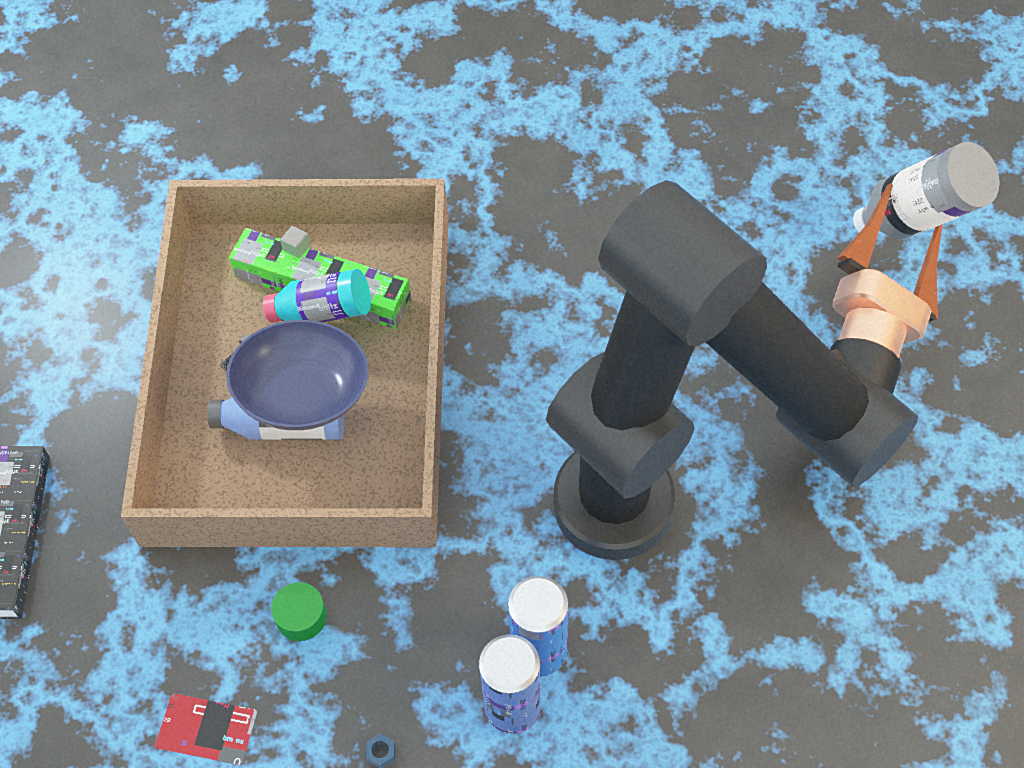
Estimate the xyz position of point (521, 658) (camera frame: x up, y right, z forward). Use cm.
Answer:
(-24.0, 0.8, 134.2)

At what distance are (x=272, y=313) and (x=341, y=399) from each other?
142 mm

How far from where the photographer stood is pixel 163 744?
1.448 meters

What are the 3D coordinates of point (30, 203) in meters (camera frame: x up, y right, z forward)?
(0.206, -0.551, 1.755)

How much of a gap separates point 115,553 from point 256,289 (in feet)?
1.088

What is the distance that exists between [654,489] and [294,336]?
401mm

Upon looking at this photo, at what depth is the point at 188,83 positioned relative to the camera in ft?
6.019

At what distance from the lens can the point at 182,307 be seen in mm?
1679

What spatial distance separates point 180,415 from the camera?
1.615 m

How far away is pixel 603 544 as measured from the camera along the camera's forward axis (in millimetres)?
1500

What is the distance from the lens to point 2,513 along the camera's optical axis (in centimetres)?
154.1

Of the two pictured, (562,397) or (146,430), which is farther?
(146,430)

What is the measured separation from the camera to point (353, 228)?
1.724 metres

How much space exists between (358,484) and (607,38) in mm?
651

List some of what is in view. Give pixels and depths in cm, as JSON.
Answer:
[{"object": "card", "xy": [206, 729], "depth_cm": 145.4}, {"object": "box", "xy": [285, 268], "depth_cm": 165.2}]

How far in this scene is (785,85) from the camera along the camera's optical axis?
1.811 metres

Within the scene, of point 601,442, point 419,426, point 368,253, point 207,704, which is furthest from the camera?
point 368,253

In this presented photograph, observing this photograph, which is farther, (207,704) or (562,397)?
(207,704)
